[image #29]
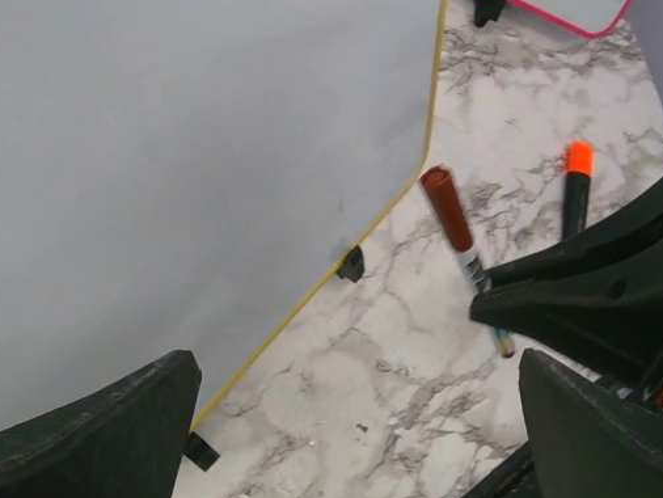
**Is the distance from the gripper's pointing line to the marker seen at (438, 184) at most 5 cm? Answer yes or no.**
yes

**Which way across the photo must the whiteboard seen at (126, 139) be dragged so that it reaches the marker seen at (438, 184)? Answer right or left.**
right

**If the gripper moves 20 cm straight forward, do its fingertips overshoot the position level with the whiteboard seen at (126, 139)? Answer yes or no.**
yes

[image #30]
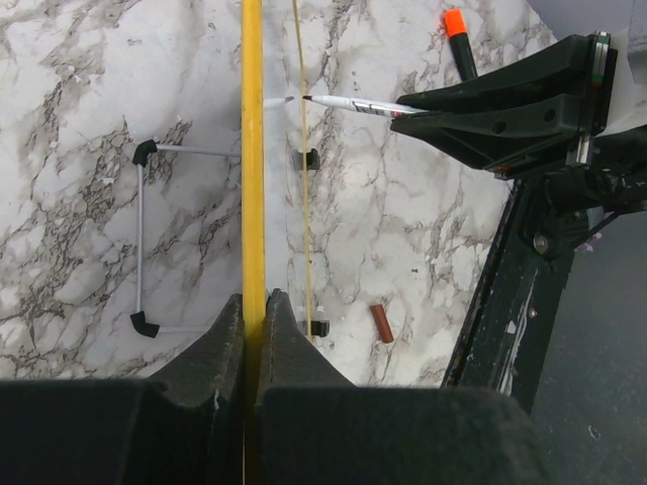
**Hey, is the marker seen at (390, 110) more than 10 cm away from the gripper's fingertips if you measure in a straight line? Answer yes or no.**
yes

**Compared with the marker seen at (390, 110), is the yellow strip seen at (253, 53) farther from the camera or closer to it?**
closer

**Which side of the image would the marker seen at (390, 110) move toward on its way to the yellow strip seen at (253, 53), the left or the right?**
left

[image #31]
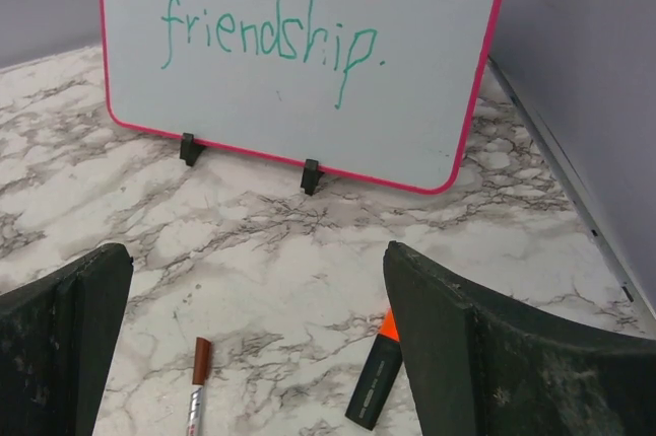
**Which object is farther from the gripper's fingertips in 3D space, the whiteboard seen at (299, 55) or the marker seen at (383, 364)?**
the whiteboard

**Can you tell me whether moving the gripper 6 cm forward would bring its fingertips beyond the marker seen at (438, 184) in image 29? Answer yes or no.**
no

